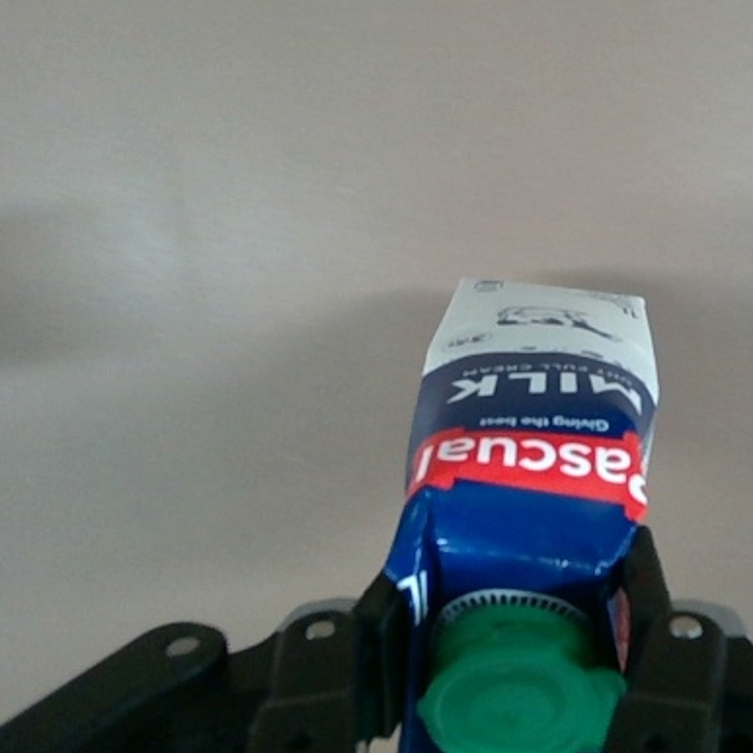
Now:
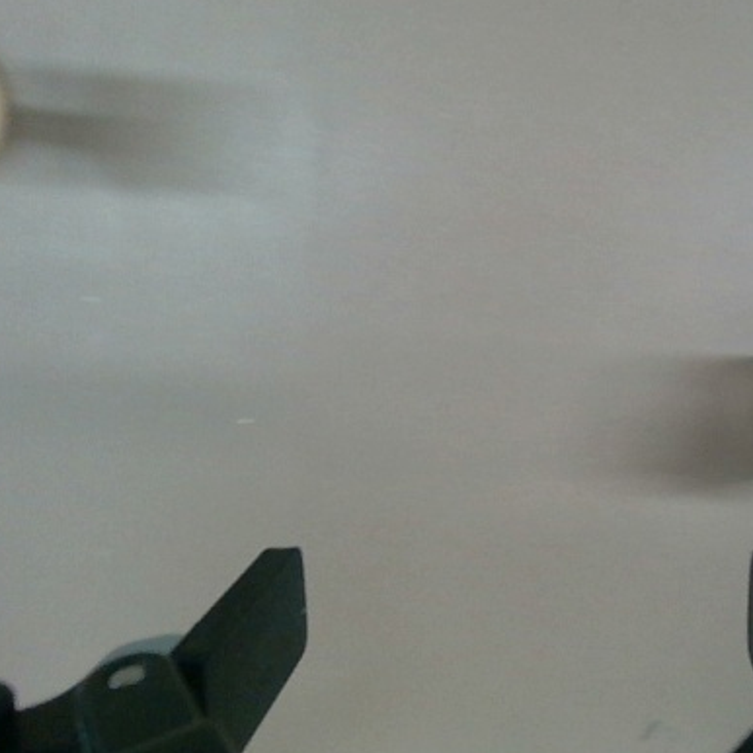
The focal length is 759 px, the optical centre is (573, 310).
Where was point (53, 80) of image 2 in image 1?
out of view
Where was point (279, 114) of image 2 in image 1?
[121, 237]
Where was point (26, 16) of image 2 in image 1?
out of view
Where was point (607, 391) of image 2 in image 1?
hidden
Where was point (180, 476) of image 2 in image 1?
hidden
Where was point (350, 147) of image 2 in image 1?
[227, 263]
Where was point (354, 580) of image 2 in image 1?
out of view
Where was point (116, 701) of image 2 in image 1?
on the gripper
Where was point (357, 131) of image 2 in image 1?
[233, 240]
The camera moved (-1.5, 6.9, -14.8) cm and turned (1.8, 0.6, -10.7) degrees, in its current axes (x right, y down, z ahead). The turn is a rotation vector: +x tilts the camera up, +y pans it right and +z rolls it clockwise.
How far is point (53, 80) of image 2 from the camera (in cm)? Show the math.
Same point in image 1: out of view, so can't triangulate
Depth ≈ 50.5 cm
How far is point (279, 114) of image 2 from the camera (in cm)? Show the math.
Same point in image 1: (121, 237)
Lens distortion: small
Without the rotation = (121, 237) rotated by (-1.8, -0.6, 10.7) degrees = (131, 177)
Shift in x = 131 - 279 = -148 px
Pixels from centre = 131 - 573 = -442 px
Depth = (focal length × move right - pixels from centre × move ahead) / shift = (759 × (-1.5) - (-442) × (-14.8)) / (-148) = (-1138.5 - 6541.6) / (-148) = -7680.1 / (-148) = 51.9 cm
